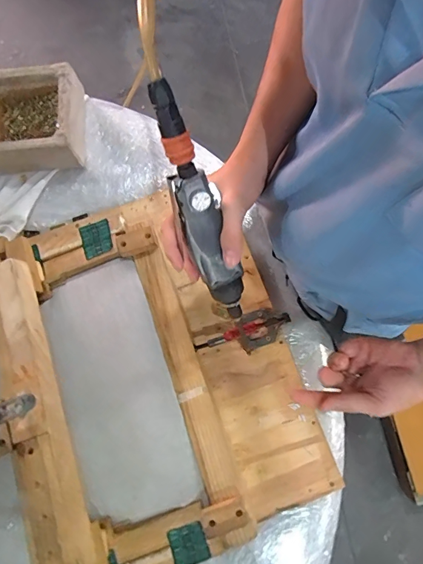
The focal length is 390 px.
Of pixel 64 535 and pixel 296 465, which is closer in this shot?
pixel 64 535

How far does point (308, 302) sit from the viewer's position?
1.944ft

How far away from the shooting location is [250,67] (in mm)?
1619

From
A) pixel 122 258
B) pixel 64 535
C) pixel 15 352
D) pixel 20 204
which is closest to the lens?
pixel 64 535

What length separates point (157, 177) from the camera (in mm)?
710

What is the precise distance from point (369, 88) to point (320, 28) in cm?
6.3

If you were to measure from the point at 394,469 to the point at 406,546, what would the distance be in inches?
9.10

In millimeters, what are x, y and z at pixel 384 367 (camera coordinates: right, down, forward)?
(199, 97, 444)

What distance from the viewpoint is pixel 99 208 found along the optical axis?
707 millimetres

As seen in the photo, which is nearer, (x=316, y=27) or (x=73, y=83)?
(x=316, y=27)

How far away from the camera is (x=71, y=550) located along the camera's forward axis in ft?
1.59

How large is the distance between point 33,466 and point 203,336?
0.28 m

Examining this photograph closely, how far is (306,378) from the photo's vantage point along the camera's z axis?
639 millimetres

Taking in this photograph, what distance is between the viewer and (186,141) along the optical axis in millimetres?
362

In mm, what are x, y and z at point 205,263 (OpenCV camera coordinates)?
(-6, -21, 429)

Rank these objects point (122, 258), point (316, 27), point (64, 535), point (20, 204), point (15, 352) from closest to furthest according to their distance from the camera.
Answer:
point (316, 27)
point (64, 535)
point (15, 352)
point (122, 258)
point (20, 204)

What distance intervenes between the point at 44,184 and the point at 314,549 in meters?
0.74

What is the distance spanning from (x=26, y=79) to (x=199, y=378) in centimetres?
60.2

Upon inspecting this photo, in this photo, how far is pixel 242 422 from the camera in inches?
23.92

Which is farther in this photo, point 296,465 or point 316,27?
point 296,465

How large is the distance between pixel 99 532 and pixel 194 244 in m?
0.40

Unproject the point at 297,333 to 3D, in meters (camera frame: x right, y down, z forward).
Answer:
(0.145, 0.085, 0.652)

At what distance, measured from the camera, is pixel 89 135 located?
743mm
